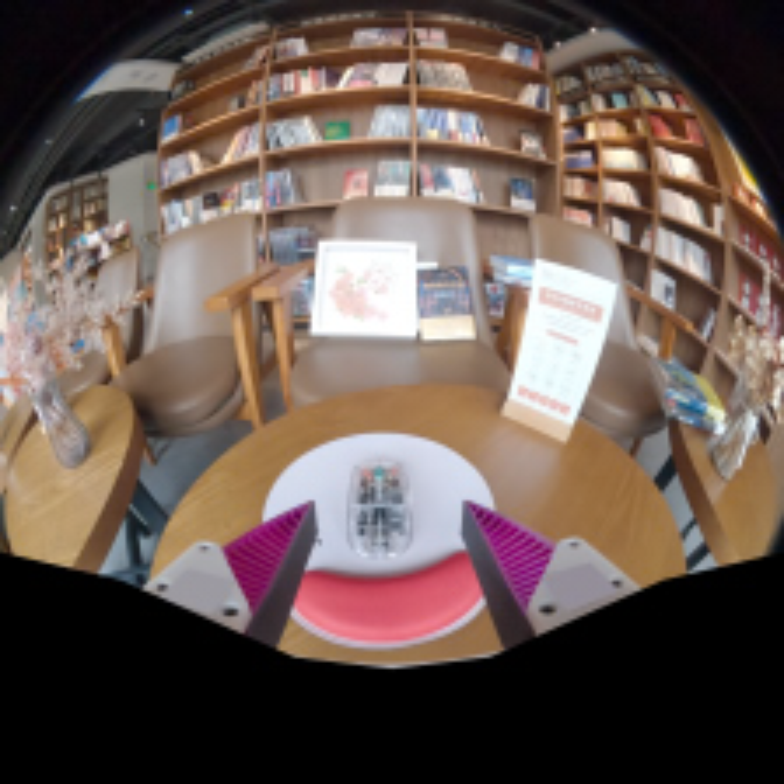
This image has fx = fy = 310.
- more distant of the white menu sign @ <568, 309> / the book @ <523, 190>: the book
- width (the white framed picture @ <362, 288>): 28.7 cm
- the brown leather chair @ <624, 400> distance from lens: 61.0 cm
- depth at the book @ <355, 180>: 161.0 cm
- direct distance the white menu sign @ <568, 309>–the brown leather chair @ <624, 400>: 50.0 cm
